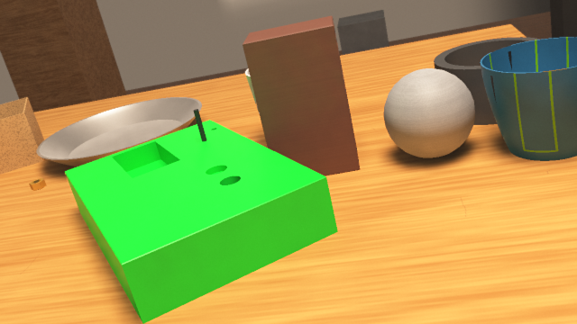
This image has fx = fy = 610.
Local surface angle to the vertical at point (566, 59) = 7°
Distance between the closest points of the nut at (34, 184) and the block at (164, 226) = 0.105 m
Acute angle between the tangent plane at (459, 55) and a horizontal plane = 89°
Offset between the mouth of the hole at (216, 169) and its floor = 0.005 m
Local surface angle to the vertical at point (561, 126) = 14°
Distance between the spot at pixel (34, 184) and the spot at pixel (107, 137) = 0.124 m
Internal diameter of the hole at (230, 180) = 0.014 m
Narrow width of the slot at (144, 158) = 0.038 m
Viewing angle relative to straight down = 69°
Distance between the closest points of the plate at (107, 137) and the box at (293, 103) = 0.138 m
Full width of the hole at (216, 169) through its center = 0.016 m
